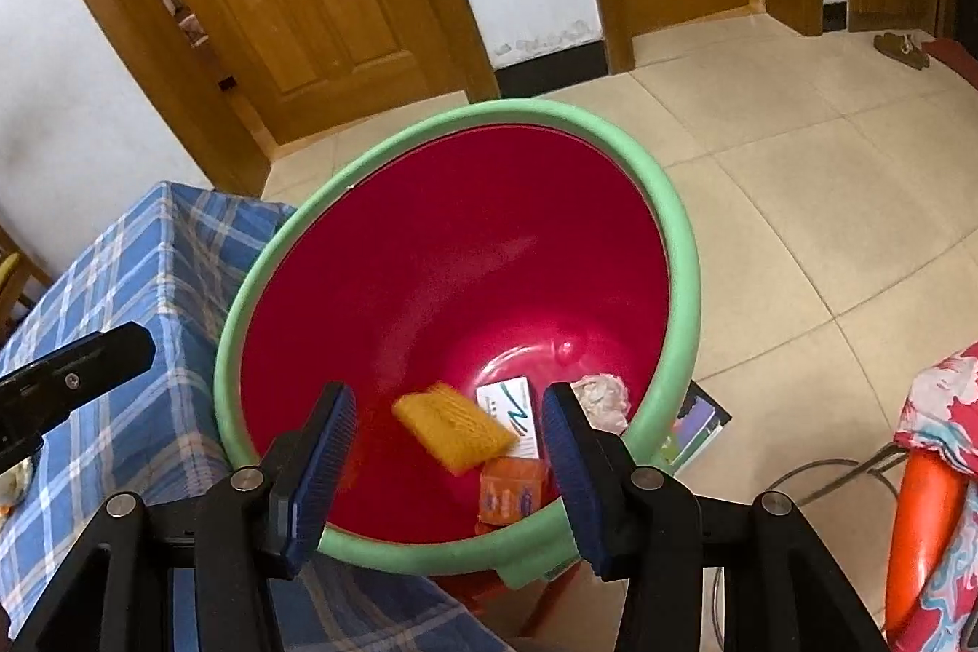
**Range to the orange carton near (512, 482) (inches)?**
12.5 inches

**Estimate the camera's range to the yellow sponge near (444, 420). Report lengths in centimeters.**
36.3 centimeters

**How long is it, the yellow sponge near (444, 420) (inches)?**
3.3 inches

